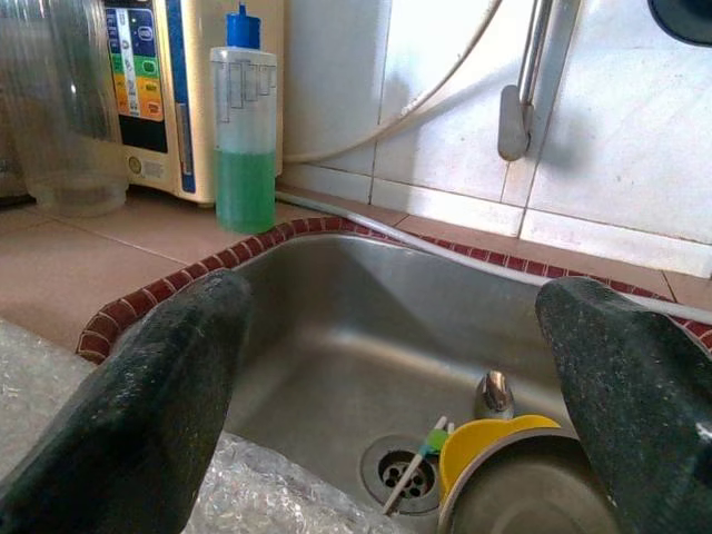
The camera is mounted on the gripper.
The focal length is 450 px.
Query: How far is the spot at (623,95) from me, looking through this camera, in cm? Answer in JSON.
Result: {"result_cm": 43.8}
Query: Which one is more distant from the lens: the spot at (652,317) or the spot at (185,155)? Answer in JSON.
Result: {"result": "spot at (185,155)"}
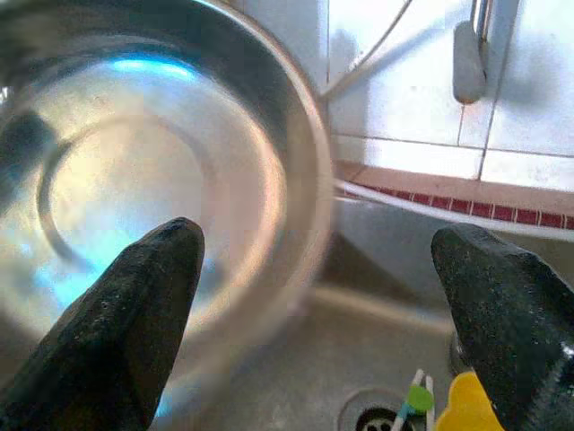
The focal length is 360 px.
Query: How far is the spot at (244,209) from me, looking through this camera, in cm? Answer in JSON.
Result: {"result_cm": 15.9}
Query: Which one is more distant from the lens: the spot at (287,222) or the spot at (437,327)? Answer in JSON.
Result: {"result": "spot at (437,327)"}
